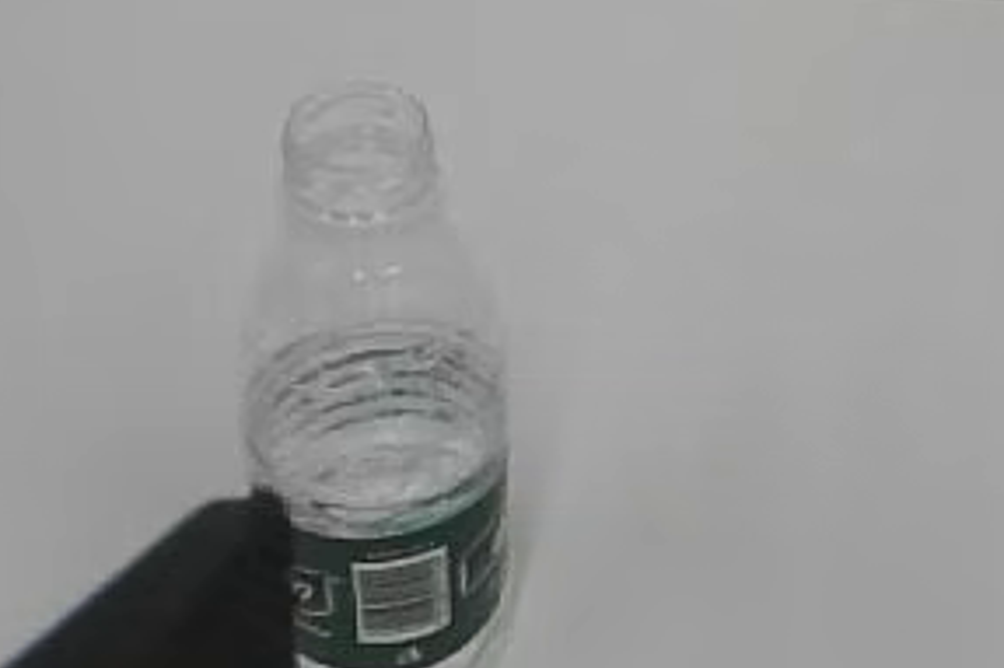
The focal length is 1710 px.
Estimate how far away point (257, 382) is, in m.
0.37
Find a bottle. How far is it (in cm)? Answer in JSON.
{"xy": [383, 414], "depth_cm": 36.9}
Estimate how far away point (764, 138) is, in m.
0.62
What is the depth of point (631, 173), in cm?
59.9
